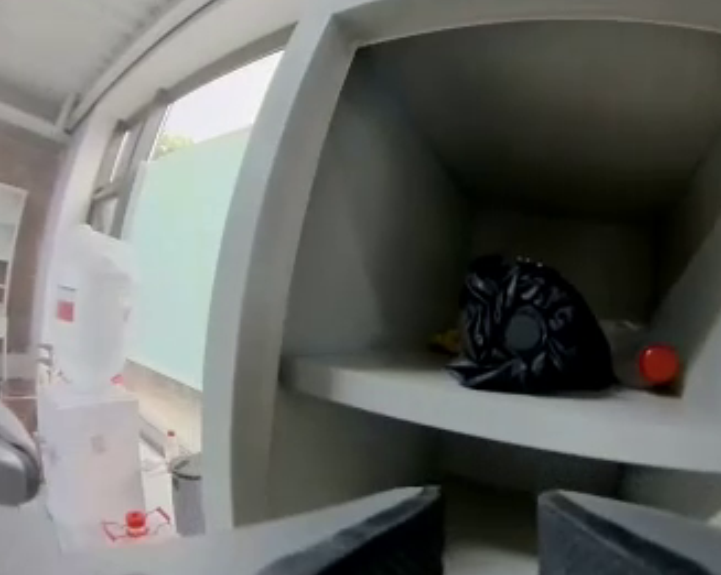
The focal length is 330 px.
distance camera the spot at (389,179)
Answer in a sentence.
The depth of the spot at (389,179) is 31.3 centimeters.
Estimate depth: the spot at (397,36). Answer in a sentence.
The spot at (397,36) appears at a camera distance of 18.6 centimeters.
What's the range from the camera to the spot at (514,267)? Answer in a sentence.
Measured from the camera, the spot at (514,267) is 19.1 centimeters away.
